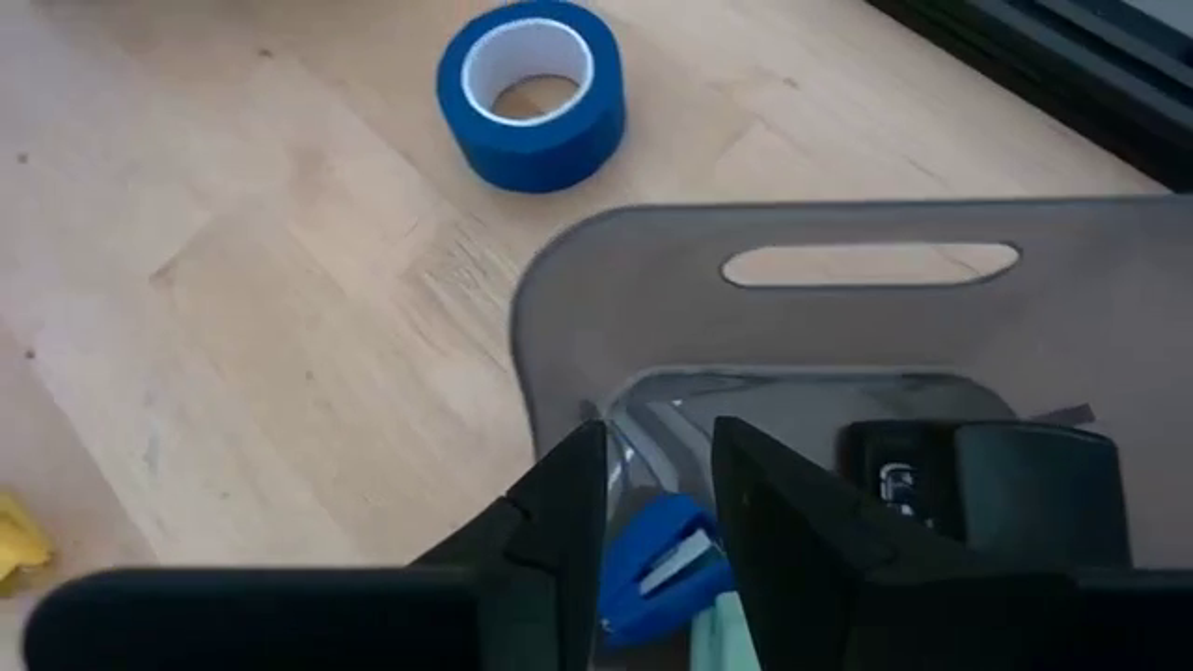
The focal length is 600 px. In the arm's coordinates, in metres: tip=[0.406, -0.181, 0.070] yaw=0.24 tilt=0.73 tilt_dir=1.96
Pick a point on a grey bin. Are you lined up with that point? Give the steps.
Grey bin: at (841, 319)
Spot straight below the gripper: (664, 488)
Offset right in the picture ≈ 0.043 m
Offset up in the picture ≈ 0.033 m
Picture right, in the arm's axes = (cos(yaw), sin(yaw)) = (cos(0.24), sin(0.24)) = (0.971, 0.238)
Picture up, in the arm's axes = (-sin(yaw), cos(yaw)) = (-0.238, 0.971)
Move = offset right × picture right + offset up × picture up = 0.043 × (0.971, 0.238) + 0.033 × (-0.238, 0.971) = (0.034, 0.042) m
New position = tip + move = (0.406, -0.181) + (0.034, 0.042) = (0.440, -0.139) m
Length of the move = √(0.034² + 0.042²) = 0.054 m
Lined up (within 0.02 m)? 0.054 ≥ 0.02, so no
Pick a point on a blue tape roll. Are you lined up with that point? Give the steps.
Blue tape roll: at (532, 92)
Spot straight below the gripper: (664, 488)
Offset right in the picture ≈ -0.042 m
Offset up in the picture ≈ 0.138 m
Picture right, in the arm's axes = (cos(yaw), sin(yaw)) = (cos(0.24), sin(0.24)) = (0.971, 0.238)
Picture up, in the arm's axes = (-sin(yaw), cos(yaw)) = (-0.238, 0.971)
Move = offset right × picture right + offset up × picture up = -0.042 × (0.971, 0.238) + 0.138 × (-0.238, 0.971) = (-0.074, 0.124) m
New position = tip + move = (0.406, -0.181) + (-0.074, 0.124) = (0.332, -0.057) m
Length of the move = √((-0.074)² + 0.124²) = 0.144 m
Lined up (within 0.02 m)? 0.144 ≥ 0.02, so no
